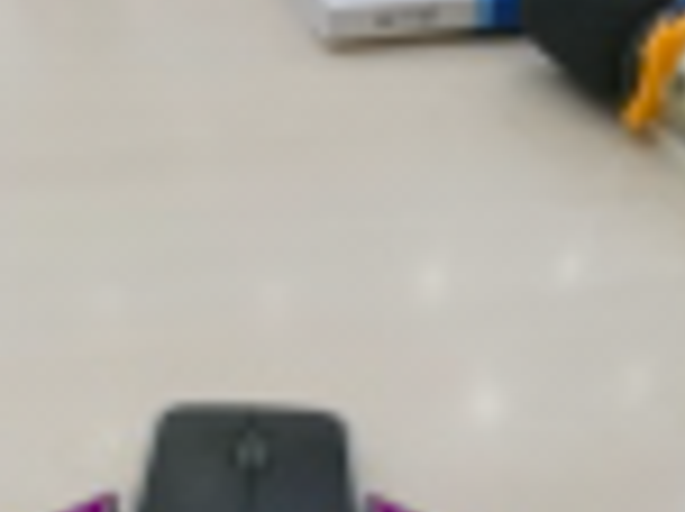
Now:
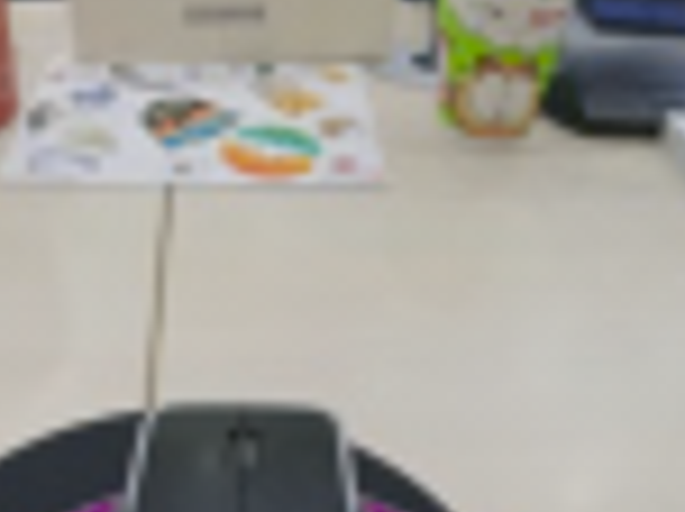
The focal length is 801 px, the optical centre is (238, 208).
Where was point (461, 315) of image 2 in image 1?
out of view
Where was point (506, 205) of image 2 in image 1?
out of view
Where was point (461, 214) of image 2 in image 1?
out of view
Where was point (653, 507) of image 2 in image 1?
[48, 119]
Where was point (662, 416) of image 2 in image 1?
[98, 71]
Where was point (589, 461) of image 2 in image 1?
[12, 95]
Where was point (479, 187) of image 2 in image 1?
out of view
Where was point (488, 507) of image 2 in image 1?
out of view
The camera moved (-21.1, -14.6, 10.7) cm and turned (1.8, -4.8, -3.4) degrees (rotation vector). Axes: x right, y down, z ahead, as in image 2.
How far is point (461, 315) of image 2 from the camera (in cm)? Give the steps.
Same point in image 1: out of view, so can't triangulate
Estimated depth ≈ 34.5 cm
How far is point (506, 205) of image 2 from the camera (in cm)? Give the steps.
Same point in image 1: out of view, so can't triangulate
Estimated depth ≈ 41.1 cm
